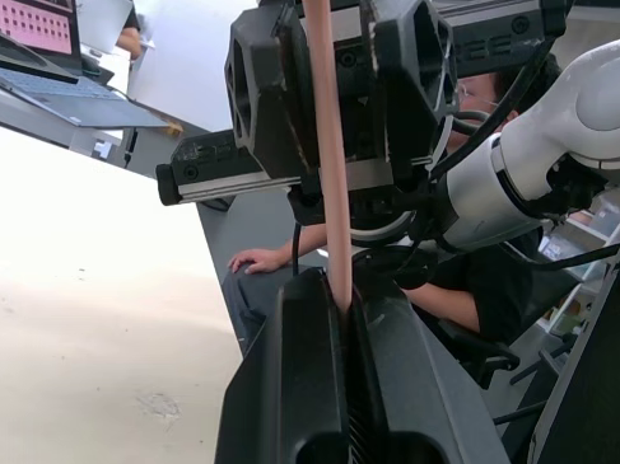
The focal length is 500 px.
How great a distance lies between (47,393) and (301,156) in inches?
9.08

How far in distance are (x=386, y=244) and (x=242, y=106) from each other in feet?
0.656

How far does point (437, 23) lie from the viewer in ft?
0.304

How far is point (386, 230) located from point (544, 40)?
4.62 inches

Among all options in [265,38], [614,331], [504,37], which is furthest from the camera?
[614,331]

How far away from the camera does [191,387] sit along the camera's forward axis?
305mm

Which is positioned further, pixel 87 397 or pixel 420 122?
pixel 87 397

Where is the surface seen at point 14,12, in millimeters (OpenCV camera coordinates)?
(-544, -406, 902)

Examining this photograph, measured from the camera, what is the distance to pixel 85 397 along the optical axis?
260 mm

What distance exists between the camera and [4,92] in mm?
663

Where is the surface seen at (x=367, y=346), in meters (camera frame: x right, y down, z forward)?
(0.008, 0.015, 0.068)

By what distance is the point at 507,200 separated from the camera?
29.8cm

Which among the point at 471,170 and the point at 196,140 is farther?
the point at 471,170

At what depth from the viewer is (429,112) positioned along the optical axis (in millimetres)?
94

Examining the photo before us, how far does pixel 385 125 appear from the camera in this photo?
0.316ft

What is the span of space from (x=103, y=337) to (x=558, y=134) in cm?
28.9

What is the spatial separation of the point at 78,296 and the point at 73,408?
103mm

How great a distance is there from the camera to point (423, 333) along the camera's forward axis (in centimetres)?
7.2

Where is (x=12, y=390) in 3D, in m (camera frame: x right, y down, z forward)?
(-0.147, 0.078, 0.242)

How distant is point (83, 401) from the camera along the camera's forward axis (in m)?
0.257

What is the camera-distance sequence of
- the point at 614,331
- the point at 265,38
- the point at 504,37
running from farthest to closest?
the point at 614,331, the point at 504,37, the point at 265,38

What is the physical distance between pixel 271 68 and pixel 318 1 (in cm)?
1.4

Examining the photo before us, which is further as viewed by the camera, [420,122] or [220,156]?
[220,156]
